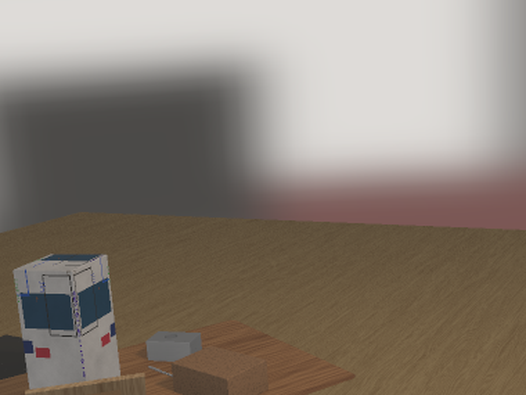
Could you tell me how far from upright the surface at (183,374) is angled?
About 1 deg
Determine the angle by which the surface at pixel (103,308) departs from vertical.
About 0 deg
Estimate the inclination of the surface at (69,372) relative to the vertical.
About 0 deg
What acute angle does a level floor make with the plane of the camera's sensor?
About 81 deg
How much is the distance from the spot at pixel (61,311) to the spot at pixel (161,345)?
About 23.9 centimeters
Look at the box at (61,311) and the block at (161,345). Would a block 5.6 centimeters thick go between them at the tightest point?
Yes
